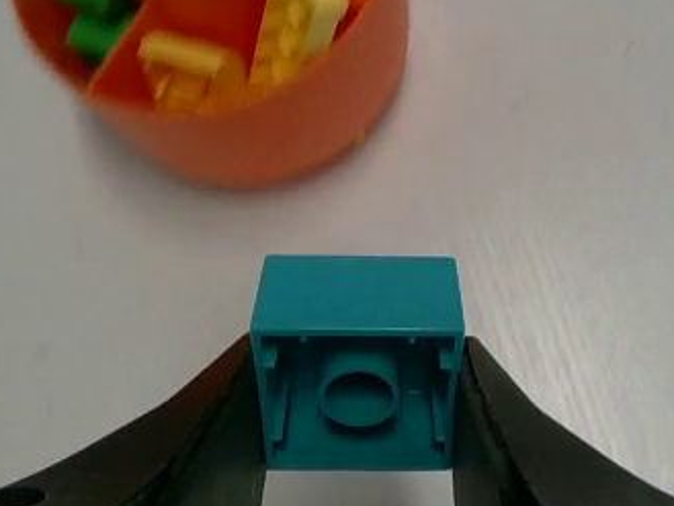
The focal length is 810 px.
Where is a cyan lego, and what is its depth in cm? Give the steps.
Location: (359, 336)
Opposite edges: (358, 259), (358, 468)
Apparent span = 468 - 259 = 209 px
Actual span ≈ 3.4 cm
Depth = focal length * actual span / apparent span = 810 * 3.4 / 209 = 13.2 cm
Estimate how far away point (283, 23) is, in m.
0.288
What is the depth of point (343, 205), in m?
0.363
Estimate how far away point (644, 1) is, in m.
0.376
